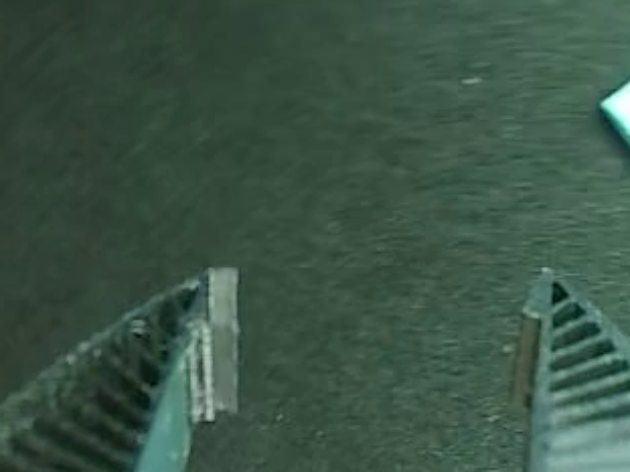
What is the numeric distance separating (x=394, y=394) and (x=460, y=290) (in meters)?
0.031

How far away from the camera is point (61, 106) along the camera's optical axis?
0.209 metres

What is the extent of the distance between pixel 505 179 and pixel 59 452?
13.8 cm

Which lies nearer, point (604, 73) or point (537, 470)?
point (537, 470)

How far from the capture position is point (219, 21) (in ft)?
0.662

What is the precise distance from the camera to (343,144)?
0.685 ft

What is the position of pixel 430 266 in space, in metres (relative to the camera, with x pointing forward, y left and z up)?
(0.217, -0.027, -0.007)

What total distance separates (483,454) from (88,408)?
149 mm

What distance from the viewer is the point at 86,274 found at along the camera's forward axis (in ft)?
0.724

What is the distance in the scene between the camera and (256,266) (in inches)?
8.61

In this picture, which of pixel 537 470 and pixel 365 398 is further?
pixel 365 398

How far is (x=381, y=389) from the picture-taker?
227 mm

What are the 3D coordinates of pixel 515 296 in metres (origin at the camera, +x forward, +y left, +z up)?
(0.218, -0.047, -0.014)

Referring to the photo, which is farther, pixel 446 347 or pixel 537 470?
pixel 446 347

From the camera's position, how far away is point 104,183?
0.214m

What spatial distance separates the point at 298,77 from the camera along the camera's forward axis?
0.672 ft

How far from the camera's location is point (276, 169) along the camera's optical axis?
0.211m

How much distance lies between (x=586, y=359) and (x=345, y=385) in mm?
119

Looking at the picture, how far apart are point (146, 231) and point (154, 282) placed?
0.50 inches

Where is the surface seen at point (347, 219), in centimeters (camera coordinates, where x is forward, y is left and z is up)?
(21.4, -0.8, 0.4)

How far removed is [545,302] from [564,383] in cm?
1.9
